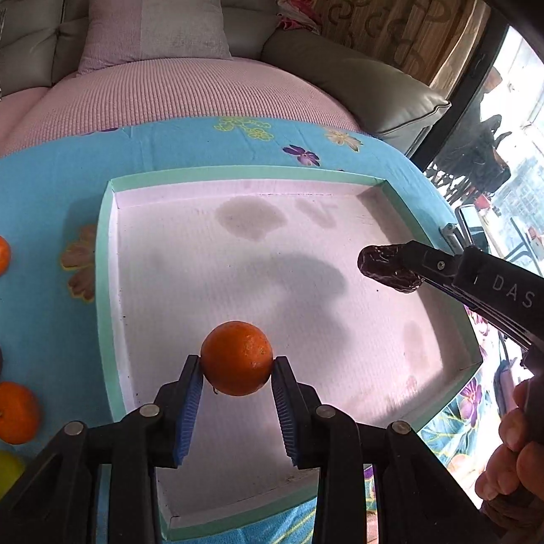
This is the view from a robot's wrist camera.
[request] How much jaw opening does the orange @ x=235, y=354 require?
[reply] 3.1 cm
